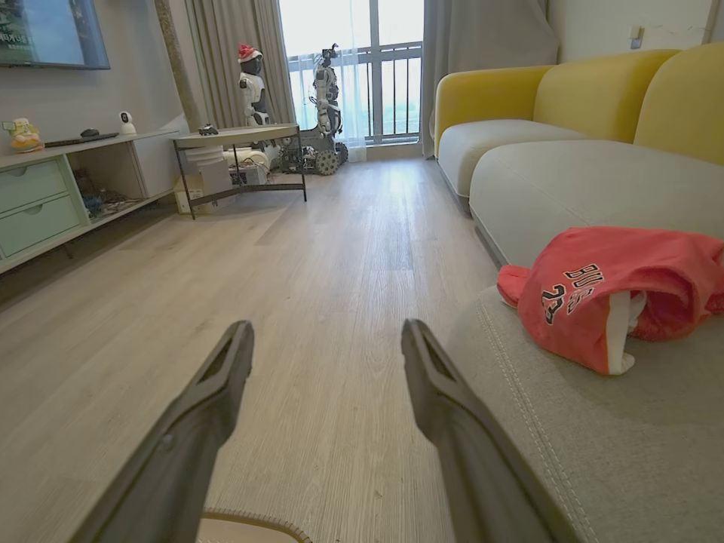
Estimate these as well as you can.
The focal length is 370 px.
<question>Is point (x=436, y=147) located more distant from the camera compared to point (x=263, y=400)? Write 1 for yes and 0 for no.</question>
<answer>1</answer>
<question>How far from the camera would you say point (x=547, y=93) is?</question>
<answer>Approximately 234 centimetres.</answer>
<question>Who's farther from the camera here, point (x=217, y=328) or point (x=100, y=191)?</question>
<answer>Point (x=100, y=191), I'd say.</answer>
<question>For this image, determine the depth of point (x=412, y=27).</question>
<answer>About 335 centimetres from the camera.</answer>
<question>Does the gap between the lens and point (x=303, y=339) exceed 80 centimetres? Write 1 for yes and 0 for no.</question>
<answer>1</answer>
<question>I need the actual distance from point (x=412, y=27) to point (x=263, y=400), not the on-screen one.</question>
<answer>I get 359 centimetres.</answer>
